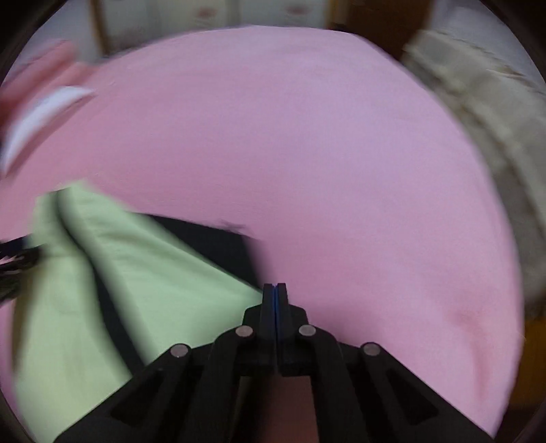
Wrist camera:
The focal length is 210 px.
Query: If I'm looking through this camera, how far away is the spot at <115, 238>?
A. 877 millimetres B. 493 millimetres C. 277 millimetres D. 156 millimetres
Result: D
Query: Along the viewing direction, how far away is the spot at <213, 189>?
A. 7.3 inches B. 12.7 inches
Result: A
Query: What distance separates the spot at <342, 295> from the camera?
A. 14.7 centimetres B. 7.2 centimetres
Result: A
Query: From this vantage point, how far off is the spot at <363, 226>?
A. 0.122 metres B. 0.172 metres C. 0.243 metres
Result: B
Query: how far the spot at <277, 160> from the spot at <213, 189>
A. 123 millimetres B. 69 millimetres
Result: B
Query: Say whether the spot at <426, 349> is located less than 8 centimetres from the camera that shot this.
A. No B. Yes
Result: A
